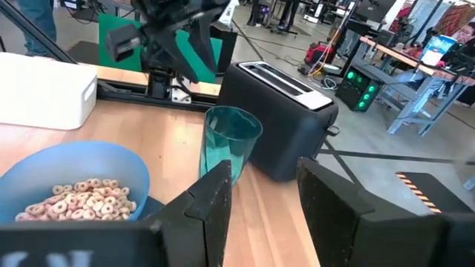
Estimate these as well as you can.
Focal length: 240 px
sideways alignment to the green tumbler	Left: 0.017 m
the green tumbler camera distance	0.405 m
